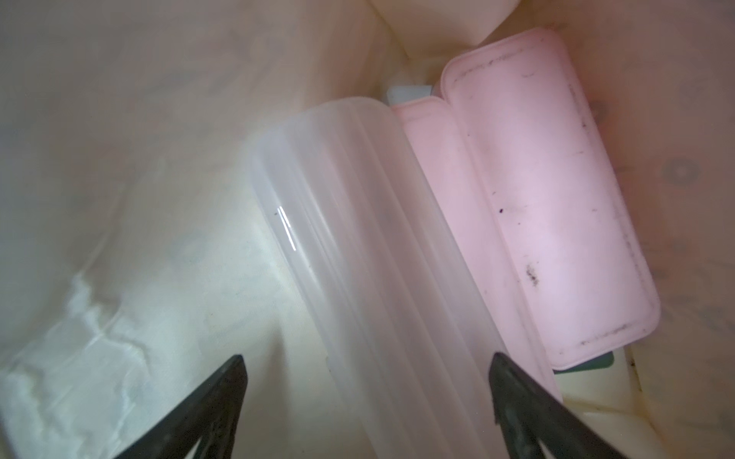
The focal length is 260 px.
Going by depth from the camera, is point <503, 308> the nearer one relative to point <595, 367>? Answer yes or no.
Yes
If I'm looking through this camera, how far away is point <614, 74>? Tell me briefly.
Roughly 16.7 centimeters.
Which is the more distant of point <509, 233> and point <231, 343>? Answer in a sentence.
The farther one is point <509, 233>.
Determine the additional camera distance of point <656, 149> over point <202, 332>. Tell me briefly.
Close to 4.7 centimeters.
